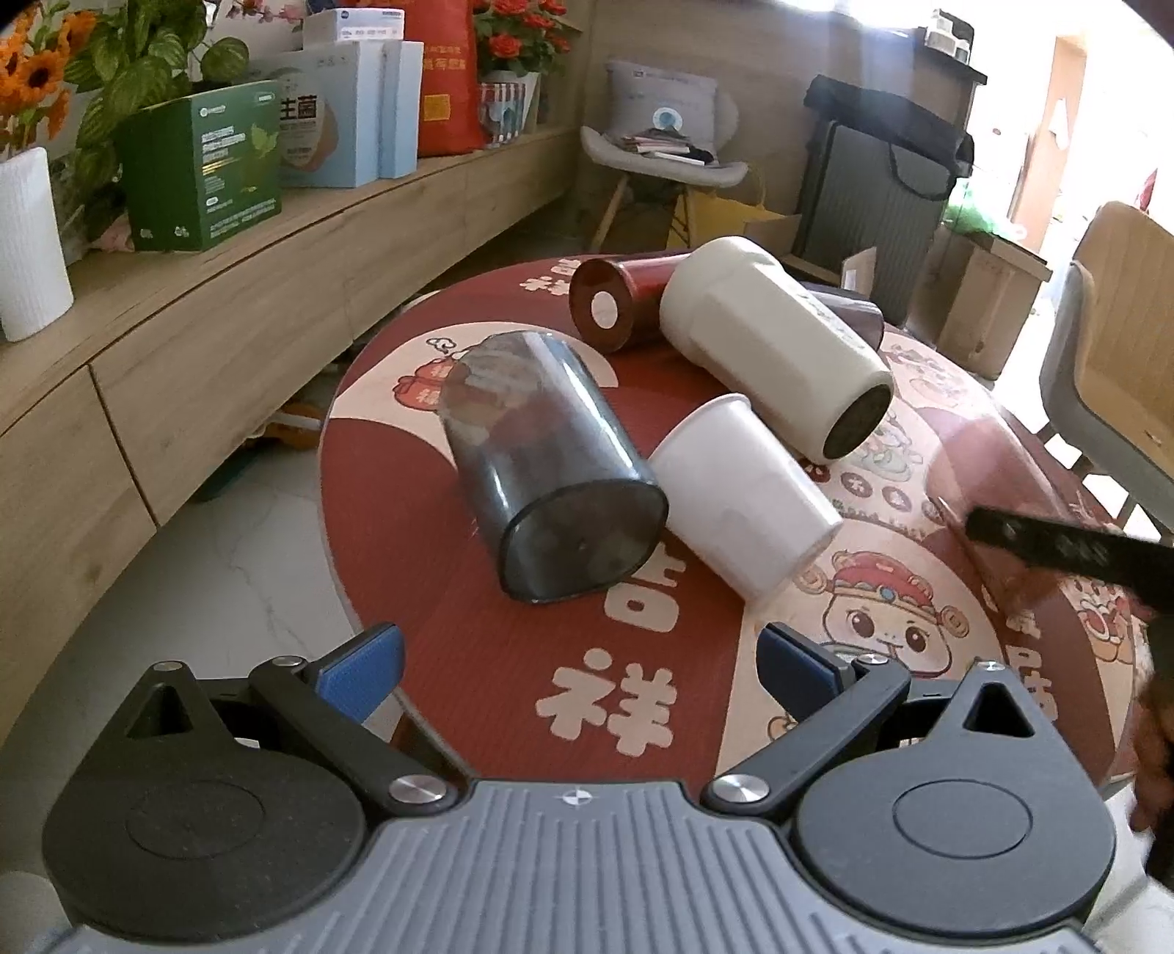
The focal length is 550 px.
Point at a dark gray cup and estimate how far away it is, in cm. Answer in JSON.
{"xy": [551, 478], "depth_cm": 16.7}
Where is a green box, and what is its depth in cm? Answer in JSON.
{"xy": [201, 166], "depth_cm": 40.1}
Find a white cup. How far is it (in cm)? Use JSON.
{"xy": [742, 500], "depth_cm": 19.0}
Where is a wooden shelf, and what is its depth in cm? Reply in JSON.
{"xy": [219, 309], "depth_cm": 48.4}
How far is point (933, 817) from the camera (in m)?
0.046
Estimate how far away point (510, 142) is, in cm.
108.3
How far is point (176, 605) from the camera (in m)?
0.634
